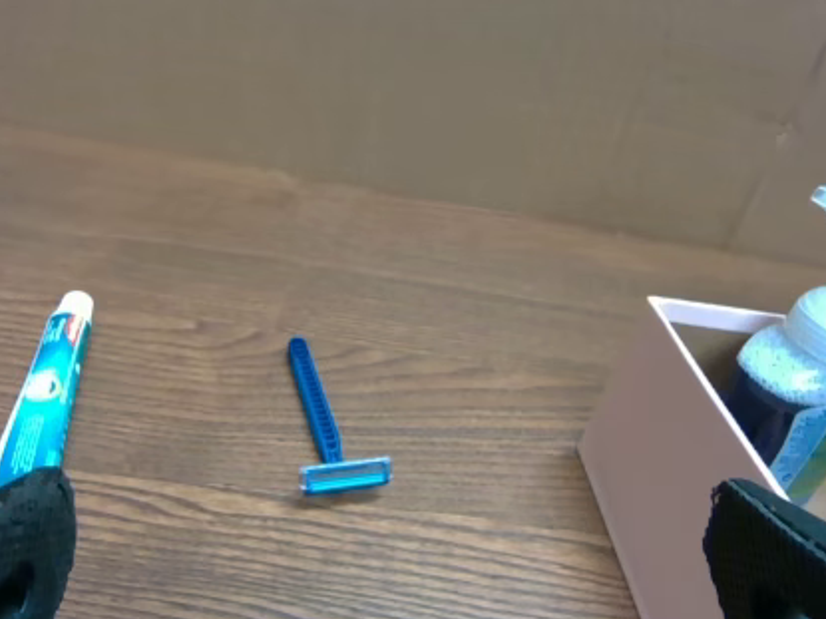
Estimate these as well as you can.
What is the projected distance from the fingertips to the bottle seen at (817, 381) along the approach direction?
16 centimeters
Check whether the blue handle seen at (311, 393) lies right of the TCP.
nope
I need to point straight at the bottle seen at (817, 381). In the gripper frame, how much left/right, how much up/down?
right 18 centimeters, down 9 centimeters
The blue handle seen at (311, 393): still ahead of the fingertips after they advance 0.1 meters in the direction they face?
yep
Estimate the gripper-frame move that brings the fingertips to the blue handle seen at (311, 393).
left 5 centimeters, down 14 centimeters, forward 22 centimeters
